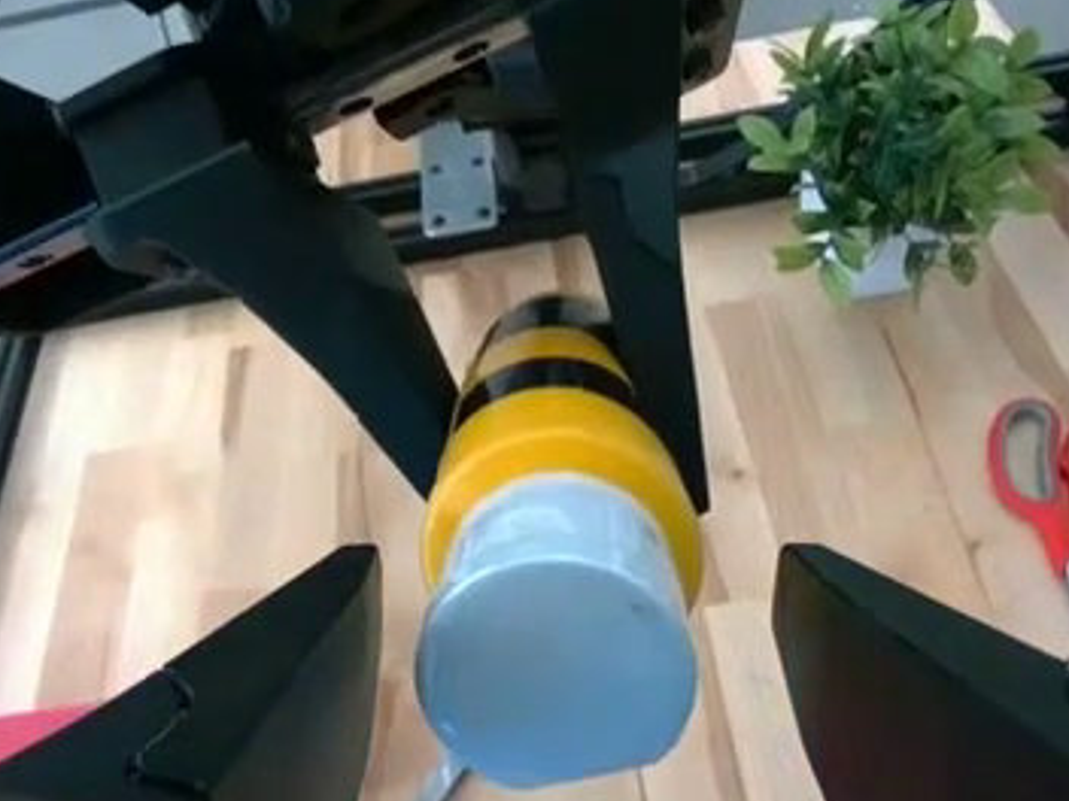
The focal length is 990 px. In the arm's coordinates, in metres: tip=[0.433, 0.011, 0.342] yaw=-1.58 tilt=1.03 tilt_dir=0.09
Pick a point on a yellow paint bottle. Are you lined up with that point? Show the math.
Yellow paint bottle: at (563, 532)
Going straight down, the gripper lands at: (585, 581)
Gap right in the image ≈ -0.001 m
Gap up in the image ≈ -0.002 m
Image right, in the arm's axes = (cos(yaw), sin(yaw)) = (cos(-1.58), sin(-1.58)) = (-0.009, -1.000)
Image up, in the arm's axes = (-sin(yaw), cos(yaw)) = (1.000, -0.009)
Move = gap right · image right + gap up · image up = -0.001 · (-0.009, -1.000) + (-0.002) · (1.000, -0.009) = (-0.002, 0.001) m
Target = tip + move = (0.433, 0.011) + (-0.002, 0.001) = (0.431, 0.012) m
Distance to move = √((-0.002)² + 0.001²) = 0.002 m
Lined up (within 0.02 m)? 0.002 < 0.02, so yes
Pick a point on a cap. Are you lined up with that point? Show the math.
Cap: at (557, 647)
Going straight down, the gripper lands at: (585, 581)
Gap right in the image ≈ -0.003 m
Gap up in the image ≈ -0.012 m
Image right, in the arm's axes = (cos(yaw), sin(yaw)) = (cos(-1.58), sin(-1.58)) = (-0.009, -1.000)
Image up, in the arm's axes = (-sin(yaw), cos(yaw)) = (1.000, -0.009)
Move = gap right · image right + gap up · image up = -0.003 · (-0.009, -1.000) + (-0.012) · (1.000, -0.009) = (-0.012, 0.003) m
Target = tip + move = (0.433, 0.011) + (-0.012, 0.003) = (0.421, 0.014) m
Distance to move = √((-0.012)² + 0.003²) = 0.012 m
Lined up (within 0.02 m)? 0.012 < 0.02, so yes
